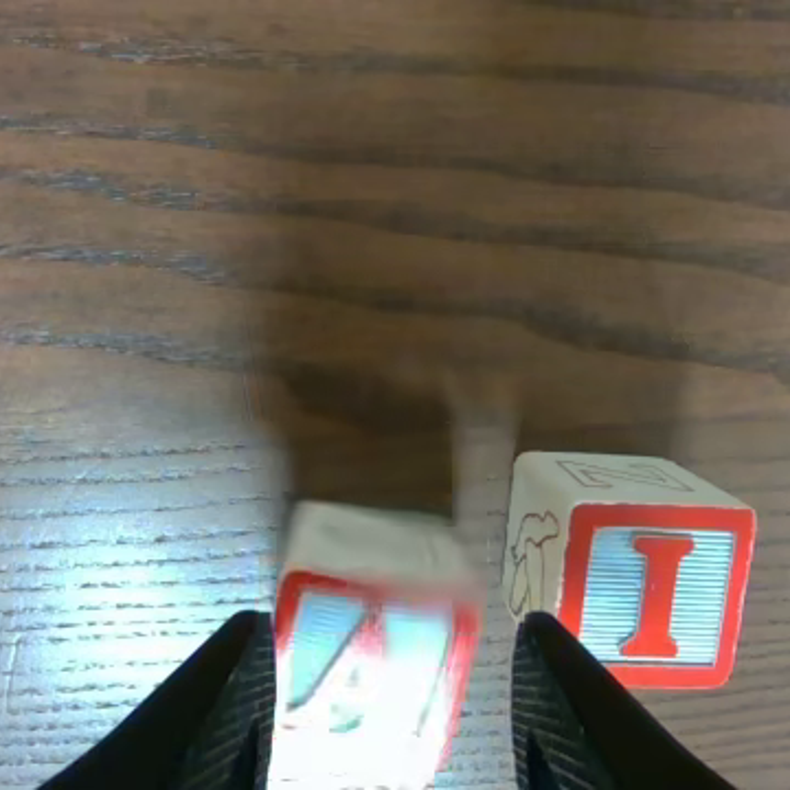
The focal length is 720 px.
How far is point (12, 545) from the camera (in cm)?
12.9
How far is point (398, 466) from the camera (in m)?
0.13
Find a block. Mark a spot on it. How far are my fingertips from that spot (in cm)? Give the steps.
Where the fingertips would meet: at (380, 647), depth: about 9.5 cm
Block: at (628, 549), depth: about 10.7 cm
Ahead = object depth - fingertip depth = 10.7 - 9.5 = 1.2 cm
Right of the fingertips: about 3.7 cm
Down from the fingertips: about -1.0 cm
Straight-line distance = sqrt(ahead^2 + right^2 + down^2) = sqrt(1.2^2 + 3.7^2 + (-1.0)^2) = 4.0 cm
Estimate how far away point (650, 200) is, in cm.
12.9
